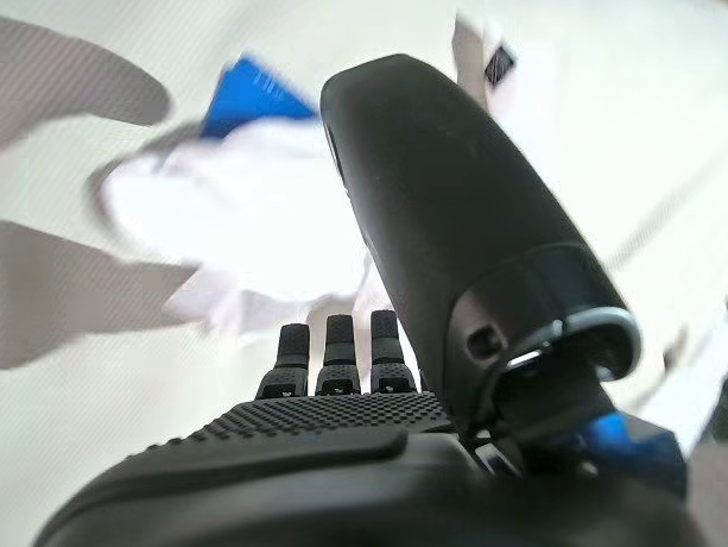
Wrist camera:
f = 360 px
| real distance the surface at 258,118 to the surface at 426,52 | 14 centimeters |
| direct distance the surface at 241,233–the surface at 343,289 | 9 centimeters |
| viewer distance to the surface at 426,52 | 28 centimeters |
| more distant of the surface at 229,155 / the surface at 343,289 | The surface at 343,289 |
